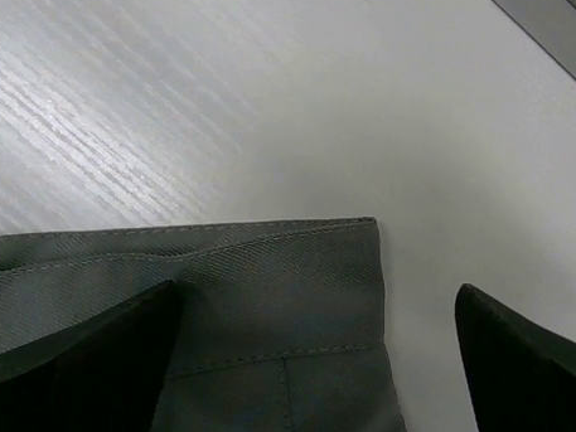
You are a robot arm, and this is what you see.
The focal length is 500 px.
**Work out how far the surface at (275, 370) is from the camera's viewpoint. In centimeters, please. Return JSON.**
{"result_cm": 15.4}

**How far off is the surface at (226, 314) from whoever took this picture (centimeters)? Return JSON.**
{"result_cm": 15.4}

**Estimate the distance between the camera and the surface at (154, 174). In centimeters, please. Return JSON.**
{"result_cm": 15.7}

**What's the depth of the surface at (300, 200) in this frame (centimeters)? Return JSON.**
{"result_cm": 16.0}

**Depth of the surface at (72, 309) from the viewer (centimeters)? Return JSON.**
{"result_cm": 14.8}

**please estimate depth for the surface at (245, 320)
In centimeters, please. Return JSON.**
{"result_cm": 15.4}

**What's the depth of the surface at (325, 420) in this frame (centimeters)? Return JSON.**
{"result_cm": 15.5}

